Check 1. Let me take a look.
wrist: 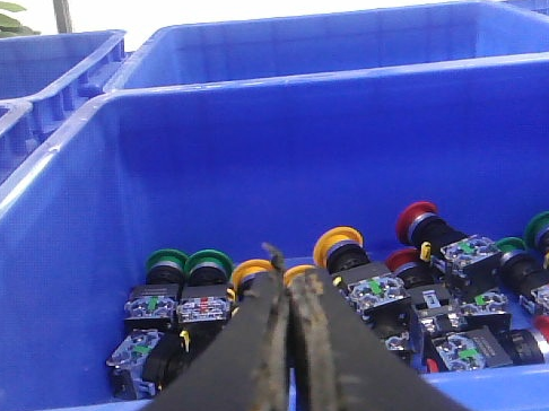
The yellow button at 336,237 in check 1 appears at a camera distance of 0.40 meters.
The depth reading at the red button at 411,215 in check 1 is 0.42 meters.
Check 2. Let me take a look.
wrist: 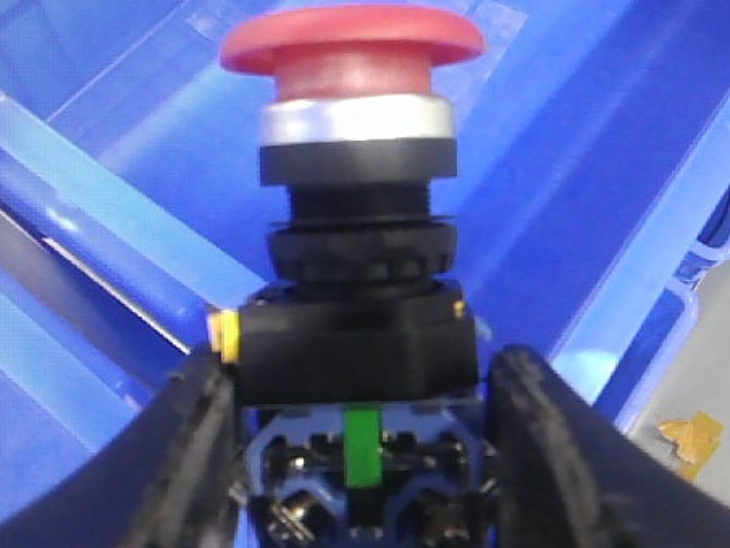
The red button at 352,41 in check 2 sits 0.10 meters from the camera.
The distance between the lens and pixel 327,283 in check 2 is 0.11 meters.
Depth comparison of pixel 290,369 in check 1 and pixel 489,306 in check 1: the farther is pixel 489,306 in check 1.
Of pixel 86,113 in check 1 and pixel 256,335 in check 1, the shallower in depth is pixel 256,335 in check 1.
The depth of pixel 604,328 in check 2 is 0.23 meters.
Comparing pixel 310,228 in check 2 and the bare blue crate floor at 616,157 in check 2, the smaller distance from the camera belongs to pixel 310,228 in check 2.
